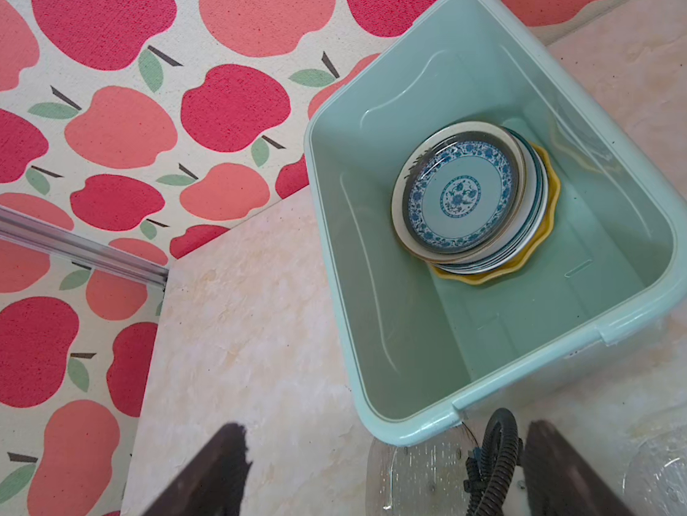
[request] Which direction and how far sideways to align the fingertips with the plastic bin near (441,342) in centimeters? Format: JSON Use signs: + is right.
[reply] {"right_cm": 6.8}
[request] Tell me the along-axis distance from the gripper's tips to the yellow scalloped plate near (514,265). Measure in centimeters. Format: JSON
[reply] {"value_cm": 32.0}
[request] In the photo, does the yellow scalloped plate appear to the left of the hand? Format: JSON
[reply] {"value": false}
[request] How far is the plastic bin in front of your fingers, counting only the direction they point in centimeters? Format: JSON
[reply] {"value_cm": 28.3}
